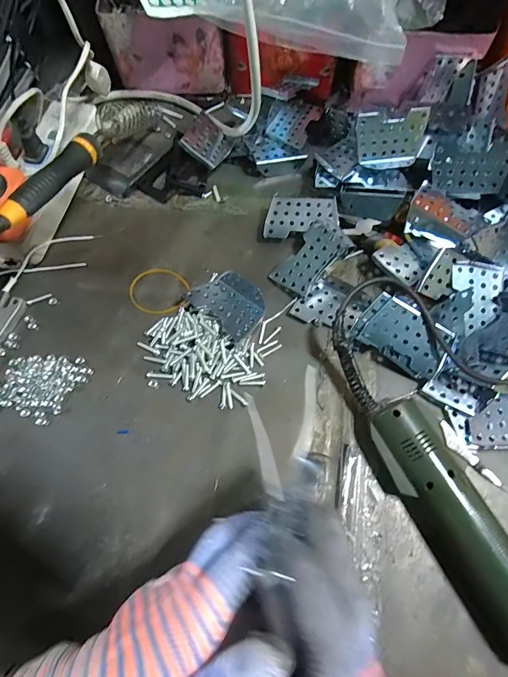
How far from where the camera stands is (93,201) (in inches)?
16.29

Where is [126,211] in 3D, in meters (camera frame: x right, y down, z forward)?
(-0.138, -0.138, 0.407)

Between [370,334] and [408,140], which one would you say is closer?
[370,334]

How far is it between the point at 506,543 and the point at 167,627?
223 mm

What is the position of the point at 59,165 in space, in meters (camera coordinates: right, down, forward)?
(-0.157, -0.140, 0.305)

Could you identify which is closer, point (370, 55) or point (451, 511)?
point (451, 511)

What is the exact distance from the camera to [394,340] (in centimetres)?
32.2

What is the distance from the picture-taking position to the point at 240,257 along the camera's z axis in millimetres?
387

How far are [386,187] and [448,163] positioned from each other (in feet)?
0.224

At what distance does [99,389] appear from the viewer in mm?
332

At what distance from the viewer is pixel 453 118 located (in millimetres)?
381

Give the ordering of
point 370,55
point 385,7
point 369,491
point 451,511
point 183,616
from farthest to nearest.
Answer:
point 370,55 > point 385,7 > point 369,491 > point 451,511 > point 183,616

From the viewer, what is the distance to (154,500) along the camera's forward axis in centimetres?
29.6

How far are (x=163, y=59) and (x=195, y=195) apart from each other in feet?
0.582

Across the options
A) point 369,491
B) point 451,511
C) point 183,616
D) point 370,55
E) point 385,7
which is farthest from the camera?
point 370,55

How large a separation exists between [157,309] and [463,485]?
11.33 inches

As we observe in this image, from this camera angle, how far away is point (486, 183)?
0.371m

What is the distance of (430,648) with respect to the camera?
25.9 centimetres

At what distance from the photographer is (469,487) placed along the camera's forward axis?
26.4 cm

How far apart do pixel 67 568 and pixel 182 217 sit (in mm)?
331

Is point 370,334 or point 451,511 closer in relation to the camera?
point 451,511

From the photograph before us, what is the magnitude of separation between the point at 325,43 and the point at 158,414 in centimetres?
39.1

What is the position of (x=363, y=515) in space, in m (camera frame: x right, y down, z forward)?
(0.085, 0.137, 0.291)
